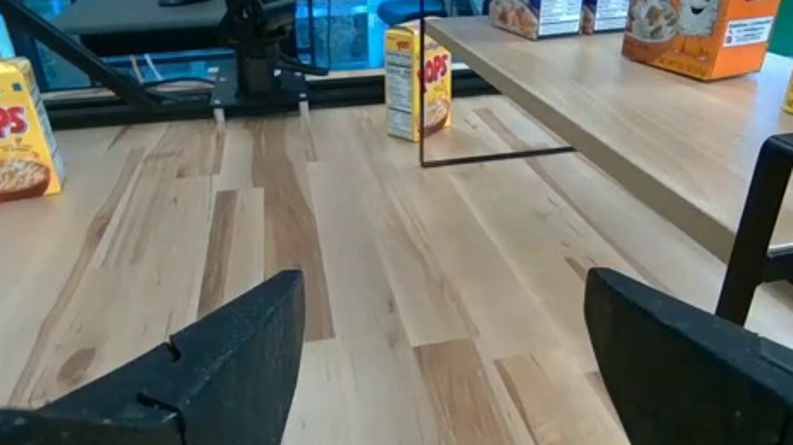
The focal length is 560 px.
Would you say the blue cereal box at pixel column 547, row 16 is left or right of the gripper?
Right.
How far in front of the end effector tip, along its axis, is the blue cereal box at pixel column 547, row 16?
33.9 cm.
